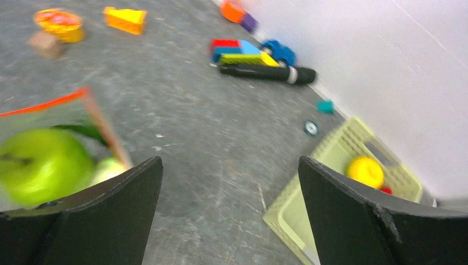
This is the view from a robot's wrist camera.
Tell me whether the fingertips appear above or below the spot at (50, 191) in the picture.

The fingertips appear above the spot at (50, 191) in the picture.

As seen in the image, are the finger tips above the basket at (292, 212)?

Yes.

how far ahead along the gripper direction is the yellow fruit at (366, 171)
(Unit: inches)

Roughly 6.6 inches.

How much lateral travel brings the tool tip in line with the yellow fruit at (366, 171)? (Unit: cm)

Best guess: 27.8 centimeters to the right.

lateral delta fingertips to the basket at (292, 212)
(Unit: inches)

It's 4.7 inches to the right.

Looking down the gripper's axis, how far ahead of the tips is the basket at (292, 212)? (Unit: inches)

Estimated 3.6 inches.

